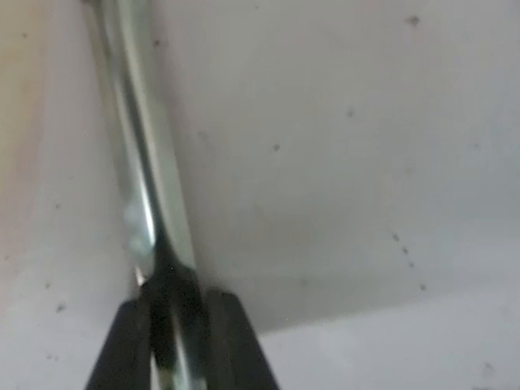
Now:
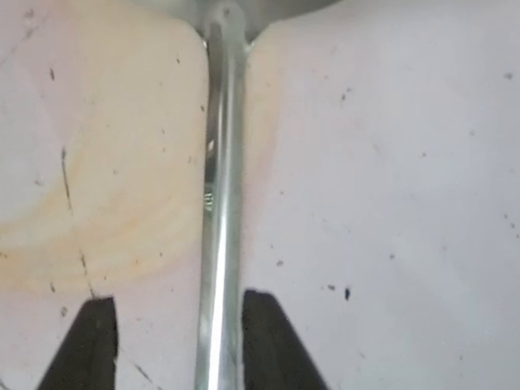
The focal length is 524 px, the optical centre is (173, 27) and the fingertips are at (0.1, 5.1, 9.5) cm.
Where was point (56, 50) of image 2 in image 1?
out of view
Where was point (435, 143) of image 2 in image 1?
[299, 128]
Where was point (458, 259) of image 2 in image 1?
[325, 300]
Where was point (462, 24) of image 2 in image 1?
out of view
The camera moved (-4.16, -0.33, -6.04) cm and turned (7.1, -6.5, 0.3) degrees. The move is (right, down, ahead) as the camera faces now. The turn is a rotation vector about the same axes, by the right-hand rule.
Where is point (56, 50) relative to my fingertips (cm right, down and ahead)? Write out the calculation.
In image 1: out of view, so can't triangulate
Depth by eye ≈ 15.7 cm
Right of the camera = (x - centre x) × depth / focal length = (56 - 173) × 15.7 / 524 = -3.5 cm
Down from the camera = (y - centre y) × depth / focal length = (50 - 27) × 15.7 / 524 = 0.7 cm
From the fingertips = (right, down, depth) - fingertips = (-3.5, 0.7, 15.7) - (0.1, 5.1, 9.5) = (-3.6, -4.4, 6.2) cm
Between the fingers? no
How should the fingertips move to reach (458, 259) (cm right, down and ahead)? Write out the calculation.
In image 1: (325, 300)
Lens distortion: small
With the camera's turn undone = (325, 300) rotated by (-7.1, 6.5, -0.3) degrees = (409, 402)
Shift in y = 402 - 259 = 143 px
Pixels from centre = 402 - 27 = 375 px
Depth = (focal length × move down - pixels from centre × move ahead) / shift = (524 × (-0.33) - 375 × (-6.04)) / 143 = (-172.92 - (-2265)) / 143 = 2092.08 / 143 = 14.6 cm
Right of the camera ≈ 8.0 cm
Down from the camera ≈ 6.1 cm
From the fingertips = (right, down, depth) - fingertips = (8.0, 6.1, 14.6) - (0.1, 5.1, 9.5) = (7.9, 1.0, 5.1) cm
Between the fingers? no
